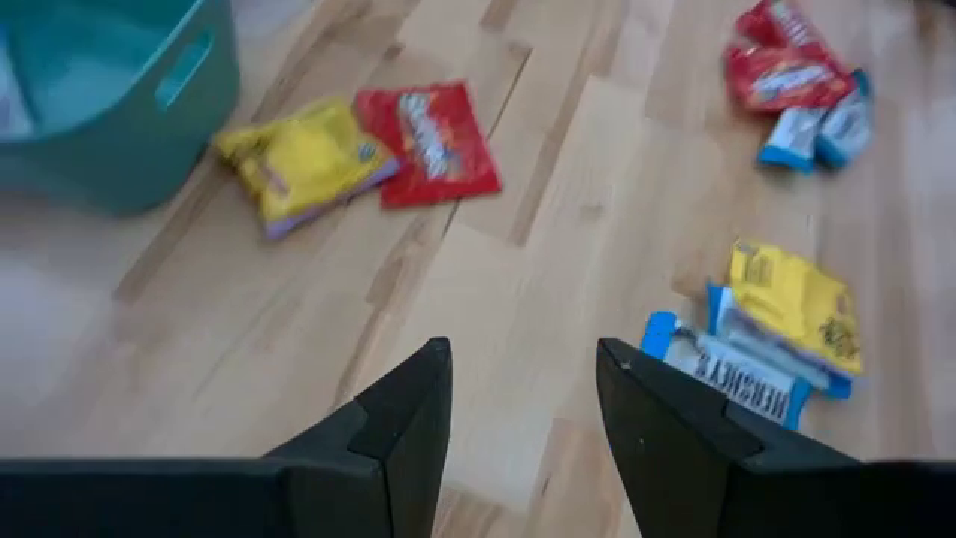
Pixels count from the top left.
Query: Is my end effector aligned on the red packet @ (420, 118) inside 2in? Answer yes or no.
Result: No.
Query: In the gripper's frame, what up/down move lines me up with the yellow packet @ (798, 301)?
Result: 2.1in down.
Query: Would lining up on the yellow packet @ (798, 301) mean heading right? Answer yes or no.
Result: Yes.
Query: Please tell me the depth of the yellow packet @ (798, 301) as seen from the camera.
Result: 10.9in.
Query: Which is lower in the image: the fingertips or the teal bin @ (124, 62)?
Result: The fingertips.
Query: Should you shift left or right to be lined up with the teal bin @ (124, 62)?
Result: Left.
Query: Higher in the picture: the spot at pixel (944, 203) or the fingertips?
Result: The spot at pixel (944, 203).
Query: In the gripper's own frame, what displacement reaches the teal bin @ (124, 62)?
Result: 8.5in left, 3.0in up and 8.0in forward.
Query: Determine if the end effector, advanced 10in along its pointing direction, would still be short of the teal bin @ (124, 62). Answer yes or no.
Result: No.
